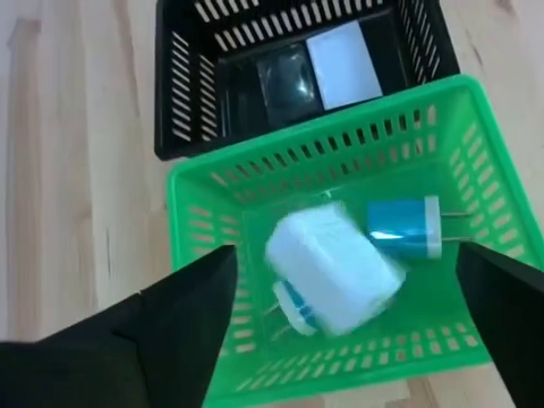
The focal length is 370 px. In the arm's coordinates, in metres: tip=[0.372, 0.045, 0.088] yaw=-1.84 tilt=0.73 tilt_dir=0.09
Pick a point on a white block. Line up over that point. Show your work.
White block: at (333, 270)
Where the gripper would land: (385, 284)
Gap right in the image ≈ -0.022 m
Gap up in the image ≈ 0.006 m
Image right, in the arm's axes = (cos(yaw), sin(yaw)) = (cos(-1.84), sin(-1.84)) = (-0.266, -0.964)
Image up, in the arm's axes = (-sin(yaw), cos(yaw)) = (0.964, -0.266)
Move = gap right * image right + gap up * image up = -0.022 * (-0.266, -0.964) + 0.006 * (0.964, -0.266) = (0.012, 0.020) m
Goal = tip + move = (0.372, 0.045) + (0.012, 0.020) = (0.384, 0.065) m
Length of the move = sqrt(0.012^2 + 0.020^2) = 0.023 m
Lined up before the move (within 0.02 m)? 0.023 >= 0.02, so no
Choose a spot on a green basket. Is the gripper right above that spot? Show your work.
Green basket: at (206, 184)
Where the gripper would land: (385, 284)
Gap right in the image ≈ -0.089 m
Gap up in the image ≈ 0.053 m
Image right, in the arm's axes = (cos(yaw), sin(yaw)) = (cos(-1.84), sin(-1.84)) = (-0.266, -0.964)
Image up, in the arm's axes = (-sin(yaw), cos(yaw)) = (0.964, -0.266)
Move = gap right * image right + gap up * image up = -0.089 * (-0.266, -0.964) + 0.053 * (0.964, -0.266) = (0.075, 0.072) m
Goal = tip + move = (0.372, 0.045) + (0.075, 0.072) = (0.447, 0.117) m
Length of the move = sqrt(0.075^2 + 0.072^2) = 0.104 m
Lined up (within 0.02 m)? 0.104 >= 0.02, so no
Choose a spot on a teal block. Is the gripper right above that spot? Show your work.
Teal block: at (406, 226)
Where the gripper would land: (385, 284)
Gap right in the image ≈ 0.010 m
Gap up in the image ≈ 0.027 m
Image right, in the arm's axes = (cos(yaw), sin(yaw)) = (cos(-1.84), sin(-1.84)) = (-0.266, -0.964)
Image up, in the arm's axes = (-sin(yaw), cos(yaw)) = (0.964, -0.266)
Move = gap right * image right + gap up * image up = 0.010 * (-0.266, -0.964) + 0.027 * (0.964, -0.266) = (0.023, -0.017) m
Goal = tip + move = (0.372, 0.045) + (0.023, -0.017) = (0.395, 0.028) m
Length of the move = sqrt(0.023^2 + (-0.017)^2) = 0.029 m
Lined up (within 0.02 m)? 0.029 >= 0.02, so no
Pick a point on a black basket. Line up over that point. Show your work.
Black basket: at (183, 102)
Where the gripper would land: (385, 284)
Gap right in the image ≈ -0.112 m
Gap up in the image ≈ 0.107 m
Image right, in the arm's axes = (cos(yaw), sin(yaw)) = (cos(-1.84), sin(-1.84)) = (-0.266, -0.964)
Image up, in the arm's axes = (-sin(yaw), cos(yaw)) = (0.964, -0.266)
Move = gap right * image right + gap up * image up = -0.112 * (-0.266, -0.964) + 0.107 * (0.964, -0.266) = (0.133, 0.080) m
Goal = tip + move = (0.372, 0.045) + (0.133, 0.080) = (0.505, 0.125) m
Length of the move = sqrt(0.133^2 + 0.080^2) = 0.155 m
Lined up before the move (within 0.02 m)? 0.155 >= 0.02, so no
